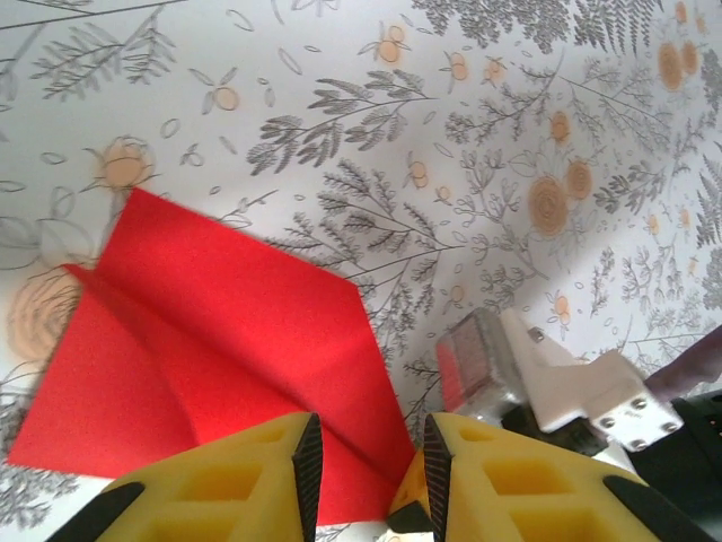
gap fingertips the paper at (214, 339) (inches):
4
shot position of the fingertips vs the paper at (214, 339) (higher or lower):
lower
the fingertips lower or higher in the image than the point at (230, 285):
lower
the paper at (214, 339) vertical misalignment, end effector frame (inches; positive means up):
-1
